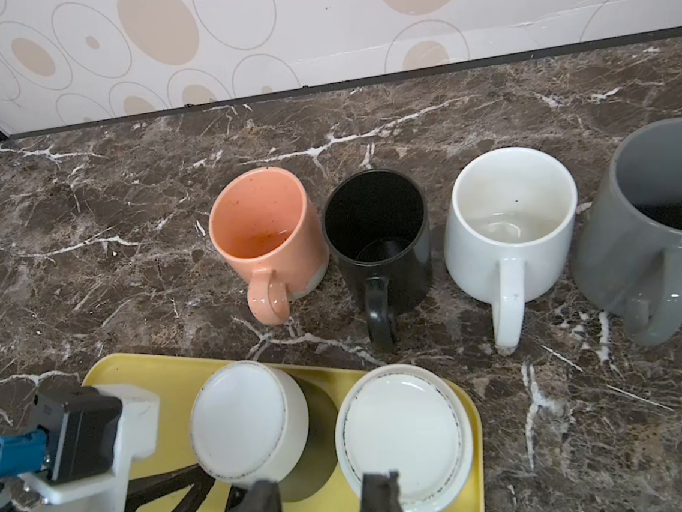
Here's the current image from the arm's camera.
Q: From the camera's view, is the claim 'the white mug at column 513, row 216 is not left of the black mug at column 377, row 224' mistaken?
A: No.
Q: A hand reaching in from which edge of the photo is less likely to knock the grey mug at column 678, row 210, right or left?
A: Left.
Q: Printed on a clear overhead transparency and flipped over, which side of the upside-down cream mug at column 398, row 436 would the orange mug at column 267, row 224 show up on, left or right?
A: Right.
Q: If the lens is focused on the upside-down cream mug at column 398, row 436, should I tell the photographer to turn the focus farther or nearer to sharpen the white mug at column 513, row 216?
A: Farther.
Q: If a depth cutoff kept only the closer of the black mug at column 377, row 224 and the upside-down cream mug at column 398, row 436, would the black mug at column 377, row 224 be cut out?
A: Yes.
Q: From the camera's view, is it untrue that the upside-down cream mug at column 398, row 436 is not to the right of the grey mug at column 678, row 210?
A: No.
